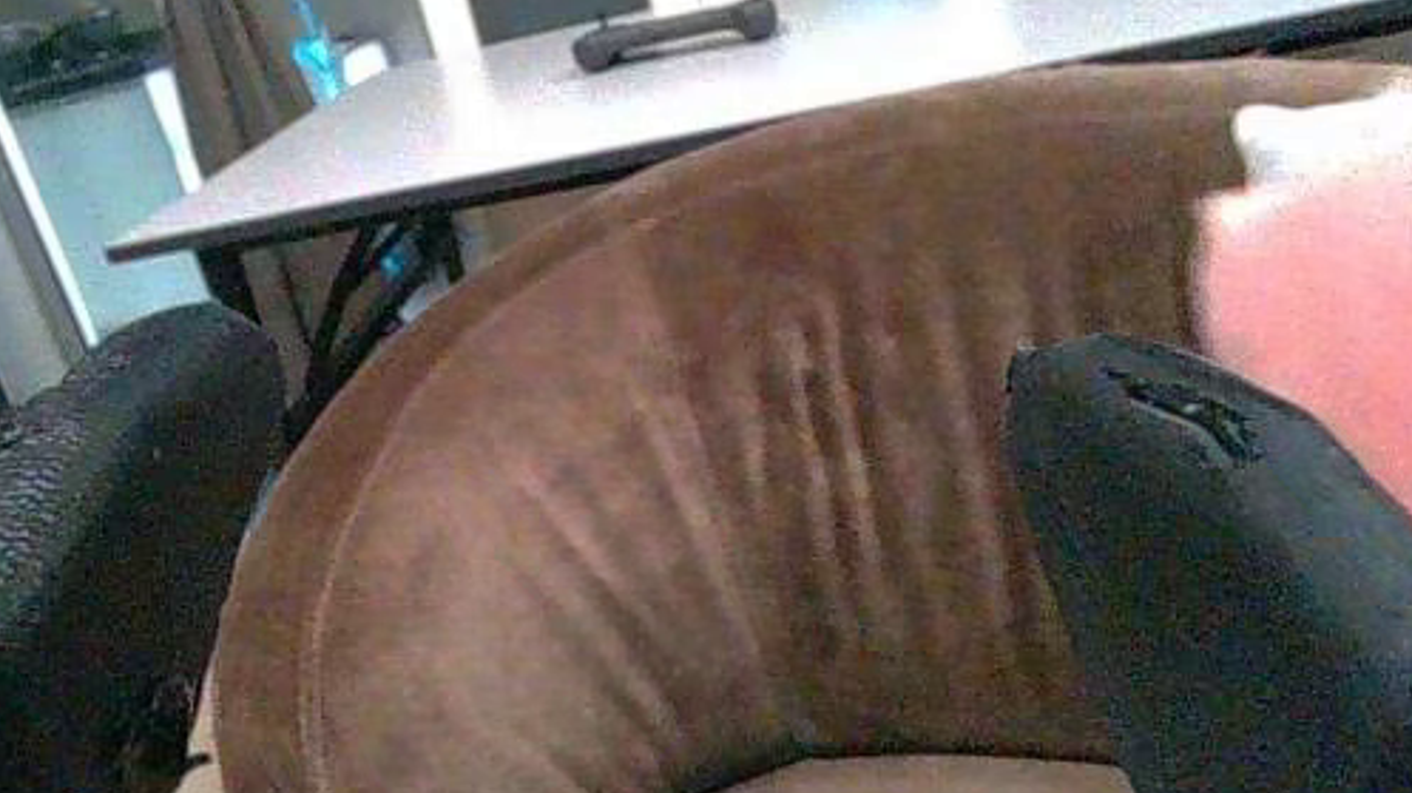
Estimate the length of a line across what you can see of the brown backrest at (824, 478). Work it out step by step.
Physical span ≈ 38.7 cm
Edges: (719, 150), (912, 751)
Span in the image = √((912 - 719)² + (751 - 150)²) = 631 px
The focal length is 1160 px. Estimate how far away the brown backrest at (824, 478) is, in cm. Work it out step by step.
Depth = focal length × physical span / span in the image = 1160 × 38.7 / 631 = 71.1 cm
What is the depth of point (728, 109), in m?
0.857
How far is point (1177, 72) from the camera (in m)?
0.668
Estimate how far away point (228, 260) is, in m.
0.983
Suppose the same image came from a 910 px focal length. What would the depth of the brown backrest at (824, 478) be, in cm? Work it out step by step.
Depth = focal length × physical span / span in the image = 910 × 38.7 / 631 = 55.8 cm
